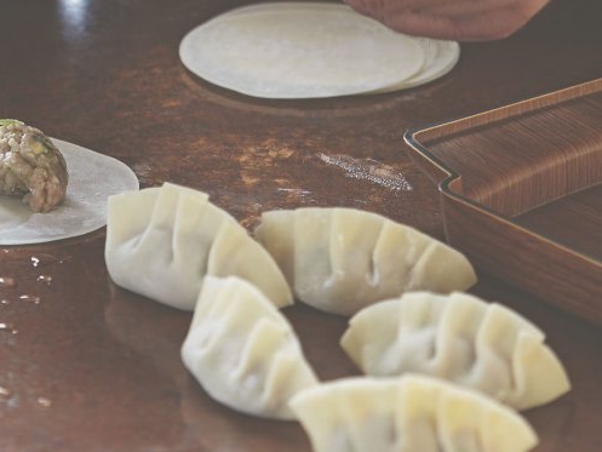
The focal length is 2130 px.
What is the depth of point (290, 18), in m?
0.961
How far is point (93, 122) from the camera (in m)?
0.850
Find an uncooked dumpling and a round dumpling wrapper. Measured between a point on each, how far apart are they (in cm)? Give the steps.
Uncooked dumpling: at (410, 432), depth ≈ 63.1 cm
Round dumpling wrapper: at (3, 210), depth ≈ 77.9 cm
Offset across the image ≈ 13.7 cm
Depth offset = 77.9 − 63.1 = 14.8 cm
Total distance = √(offset across the image² + depth offset²) = √(13.7² + 14.8²) = 20.2 cm
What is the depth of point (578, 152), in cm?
78.4
